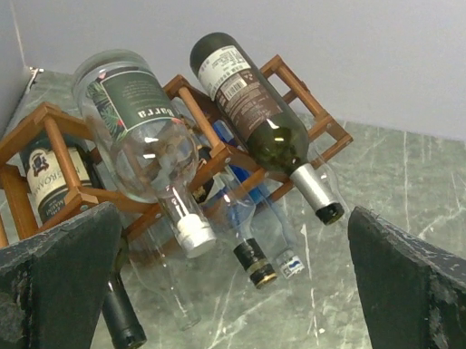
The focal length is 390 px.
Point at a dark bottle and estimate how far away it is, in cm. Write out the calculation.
Location: (267, 125)
Edge pixels: (246, 148), (292, 110)
Size in the image = √((292 - 246)² + (148 - 110)²) = 60 px
Real size ≈ 7.1 cm
Distance = focal length × real size / size in the image = 390 × 7.1 / 60 = 46.1 cm
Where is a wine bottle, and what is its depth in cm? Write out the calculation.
Location: (144, 141)
Edge pixels: (115, 172), (188, 132)
Size in the image = √((188 - 115)² + (172 - 132)²) = 83 px
Real size ≈ 8.2 cm
Distance = focal length × real size / size in the image = 390 × 8.2 / 83 = 38.5 cm
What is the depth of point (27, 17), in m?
0.680
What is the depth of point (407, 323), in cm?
9.6
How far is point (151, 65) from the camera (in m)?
0.759
